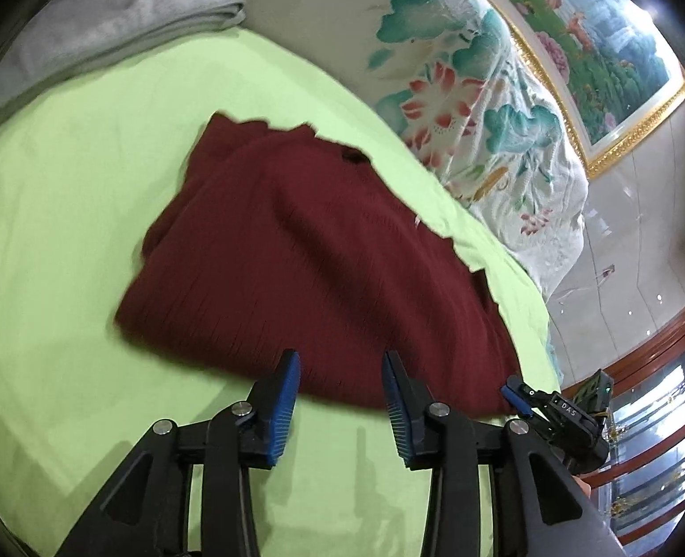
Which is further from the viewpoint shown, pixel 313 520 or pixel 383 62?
pixel 383 62

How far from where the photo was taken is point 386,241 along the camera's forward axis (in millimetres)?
232

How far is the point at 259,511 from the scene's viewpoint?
11.3 centimetres

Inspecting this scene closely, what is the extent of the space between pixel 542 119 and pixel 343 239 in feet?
2.189

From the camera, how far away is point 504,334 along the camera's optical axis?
1.266 ft

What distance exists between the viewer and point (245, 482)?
50 mm

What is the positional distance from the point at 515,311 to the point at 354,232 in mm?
567

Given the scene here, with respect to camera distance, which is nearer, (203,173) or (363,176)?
(203,173)

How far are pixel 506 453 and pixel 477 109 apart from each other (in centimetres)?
58.9

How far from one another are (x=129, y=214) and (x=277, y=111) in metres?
0.231

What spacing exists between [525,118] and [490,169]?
16.6 cm

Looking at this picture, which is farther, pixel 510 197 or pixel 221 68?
pixel 510 197

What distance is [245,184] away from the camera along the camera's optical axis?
0.183m

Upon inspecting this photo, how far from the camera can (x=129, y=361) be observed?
0.105m

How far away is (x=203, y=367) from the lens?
0.133m

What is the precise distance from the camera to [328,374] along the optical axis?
174 millimetres

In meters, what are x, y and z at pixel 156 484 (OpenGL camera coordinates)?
(-0.046, -0.051, -0.041)

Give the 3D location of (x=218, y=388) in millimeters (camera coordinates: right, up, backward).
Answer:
(-69, -61, -133)

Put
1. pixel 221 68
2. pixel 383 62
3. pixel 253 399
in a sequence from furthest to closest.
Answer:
1. pixel 383 62
2. pixel 221 68
3. pixel 253 399

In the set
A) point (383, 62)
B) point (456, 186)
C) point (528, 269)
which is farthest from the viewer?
point (528, 269)

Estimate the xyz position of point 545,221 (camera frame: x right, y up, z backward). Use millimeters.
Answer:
(631, 182, -670)

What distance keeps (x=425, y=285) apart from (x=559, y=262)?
93.6cm

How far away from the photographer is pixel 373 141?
0.415 metres
